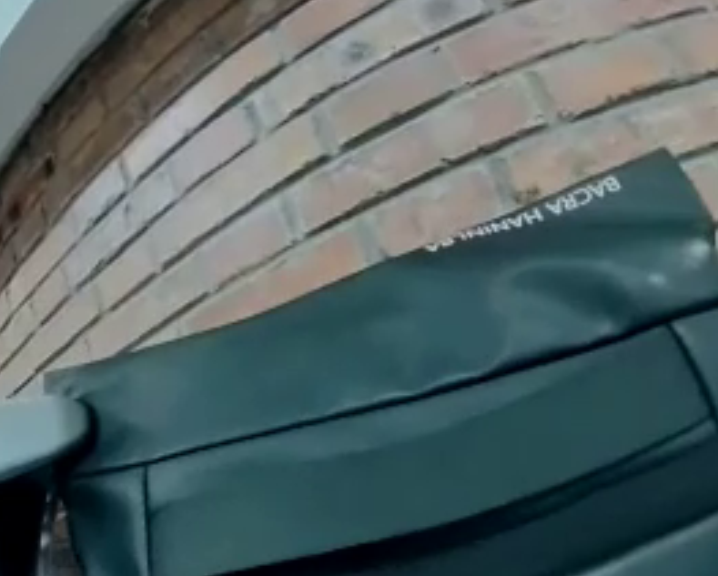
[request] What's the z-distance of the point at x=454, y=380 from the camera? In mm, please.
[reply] Around 134 mm.
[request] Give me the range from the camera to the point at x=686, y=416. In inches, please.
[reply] Around 4.1 in.
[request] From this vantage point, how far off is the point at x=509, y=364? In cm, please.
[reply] Around 13.2 cm.
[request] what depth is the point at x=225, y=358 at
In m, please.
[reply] Around 0.165 m.
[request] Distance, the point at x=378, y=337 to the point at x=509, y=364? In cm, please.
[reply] Around 4.8 cm.
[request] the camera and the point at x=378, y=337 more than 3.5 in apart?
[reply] Yes.
